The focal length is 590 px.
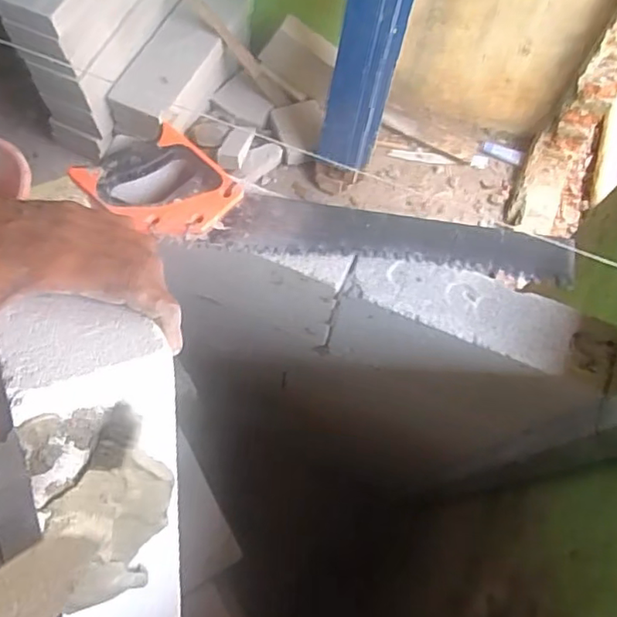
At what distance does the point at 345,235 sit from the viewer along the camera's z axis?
0.59m

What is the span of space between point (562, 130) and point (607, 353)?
5.451 feet

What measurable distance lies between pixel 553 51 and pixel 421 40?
0.42 meters

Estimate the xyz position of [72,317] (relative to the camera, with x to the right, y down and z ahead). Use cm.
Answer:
(-11.9, 0.4, 29.4)

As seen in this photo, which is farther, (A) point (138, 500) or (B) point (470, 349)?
(B) point (470, 349)

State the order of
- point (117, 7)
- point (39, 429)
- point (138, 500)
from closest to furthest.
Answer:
point (39, 429) < point (138, 500) < point (117, 7)

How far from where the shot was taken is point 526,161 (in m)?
2.16

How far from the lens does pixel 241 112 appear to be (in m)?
2.12

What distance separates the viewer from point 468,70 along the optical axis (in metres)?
2.06

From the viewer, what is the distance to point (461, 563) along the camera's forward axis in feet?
3.37

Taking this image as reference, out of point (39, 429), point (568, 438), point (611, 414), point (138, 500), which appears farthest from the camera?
point (568, 438)

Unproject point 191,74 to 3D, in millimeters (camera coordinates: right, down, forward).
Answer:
(-392, -783, 1896)

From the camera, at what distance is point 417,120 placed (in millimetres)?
2247

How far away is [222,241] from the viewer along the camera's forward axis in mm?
578

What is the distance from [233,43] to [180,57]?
0.20 metres

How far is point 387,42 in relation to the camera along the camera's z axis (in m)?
1.72

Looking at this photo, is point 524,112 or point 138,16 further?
point 524,112

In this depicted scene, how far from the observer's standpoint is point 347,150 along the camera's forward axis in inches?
74.00

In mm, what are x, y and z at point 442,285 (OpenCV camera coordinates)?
(130, -24, 590)

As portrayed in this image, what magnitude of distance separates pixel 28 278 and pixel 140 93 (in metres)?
1.76

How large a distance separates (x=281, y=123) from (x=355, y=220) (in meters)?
1.69

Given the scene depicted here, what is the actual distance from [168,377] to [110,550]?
4.87 inches
